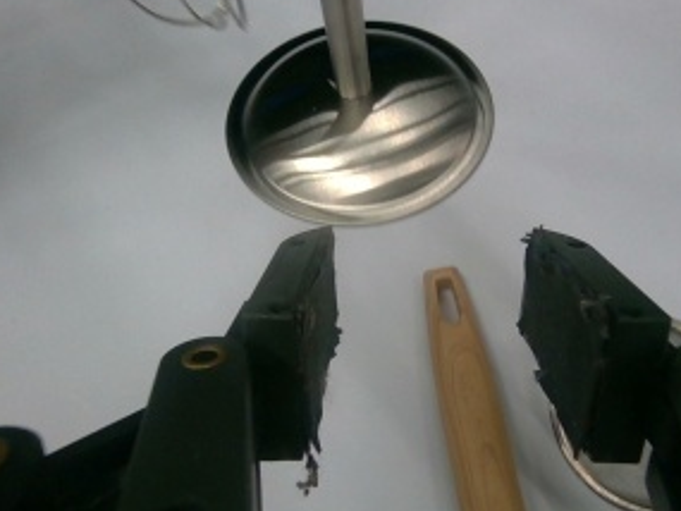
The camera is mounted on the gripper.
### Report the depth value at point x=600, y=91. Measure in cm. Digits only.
27.7

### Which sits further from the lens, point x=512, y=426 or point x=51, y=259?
point x=51, y=259

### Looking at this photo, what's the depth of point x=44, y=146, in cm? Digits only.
30.7

